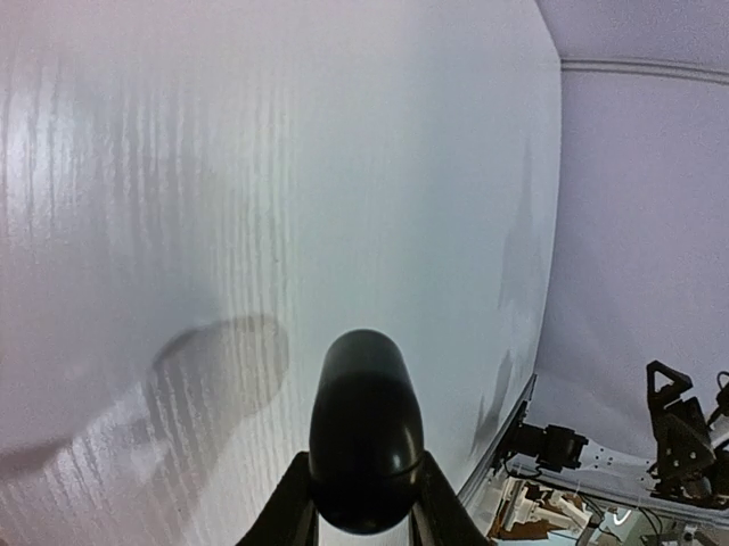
Question: Taking 200 millimetres as the threshold, is the spot at (x=525, y=295) beyond it from the camera? Answer yes or no.
Answer: Yes

Question: Taking 40 millimetres as the threshold, is the spot at (x=50, y=237) beyond it from the camera? Answer yes or no.
Answer: Yes

Question: Taking 100 millimetres as the threshold, is the spot at (x=416, y=290) beyond it from the camera? Answer yes or no.
Answer: Yes

Question: Taking 90 millimetres as the threshold, is the spot at (x=371, y=167) beyond it from the camera? Answer yes or no.
Answer: Yes

Question: Taking 40 millimetres as the threshold, is the spot at (x=96, y=337) beyond it from the camera? Answer yes or no.
Answer: Yes

Question: Taking 2000 millimetres as the threshold, is the spot at (x=510, y=437) beyond it from the camera? Answer yes or no.
Answer: No

